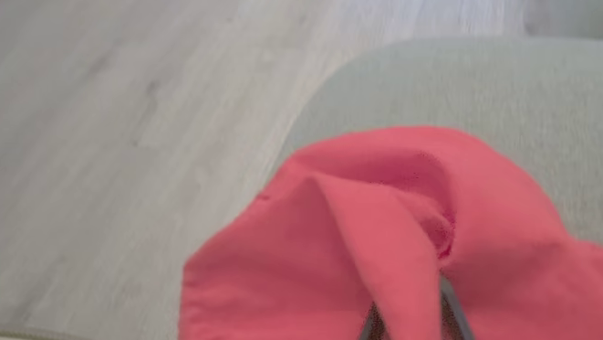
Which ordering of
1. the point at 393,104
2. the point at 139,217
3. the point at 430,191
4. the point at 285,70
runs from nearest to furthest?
the point at 430,191 < the point at 393,104 < the point at 139,217 < the point at 285,70

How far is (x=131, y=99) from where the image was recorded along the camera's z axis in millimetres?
952

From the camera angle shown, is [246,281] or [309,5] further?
[309,5]

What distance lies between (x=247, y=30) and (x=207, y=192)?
0.409 meters

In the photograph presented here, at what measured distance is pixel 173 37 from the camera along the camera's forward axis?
106.0 cm

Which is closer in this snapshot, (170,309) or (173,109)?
(170,309)

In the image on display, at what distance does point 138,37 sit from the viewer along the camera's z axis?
108.6 centimetres

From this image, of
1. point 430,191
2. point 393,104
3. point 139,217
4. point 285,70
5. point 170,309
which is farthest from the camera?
point 285,70

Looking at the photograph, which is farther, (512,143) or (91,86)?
(91,86)

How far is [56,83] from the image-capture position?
103.8 cm

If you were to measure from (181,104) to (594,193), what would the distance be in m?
0.811

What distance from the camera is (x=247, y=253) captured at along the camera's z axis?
12.8 cm

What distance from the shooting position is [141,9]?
1.159 meters

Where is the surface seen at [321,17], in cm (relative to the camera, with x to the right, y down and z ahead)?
(4.6, -32.2, 100.1)

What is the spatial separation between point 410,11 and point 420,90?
74.5cm

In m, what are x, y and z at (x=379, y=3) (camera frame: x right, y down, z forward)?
(0.170, -0.362, 0.994)

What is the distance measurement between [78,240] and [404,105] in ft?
2.146

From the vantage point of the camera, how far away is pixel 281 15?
3.398ft

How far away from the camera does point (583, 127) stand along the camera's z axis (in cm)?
21.7

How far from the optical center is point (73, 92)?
3.299ft

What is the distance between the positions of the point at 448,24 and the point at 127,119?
2.096ft

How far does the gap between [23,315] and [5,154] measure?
0.354 meters

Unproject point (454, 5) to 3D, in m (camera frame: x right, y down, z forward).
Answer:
(0.322, -0.353, 0.938)
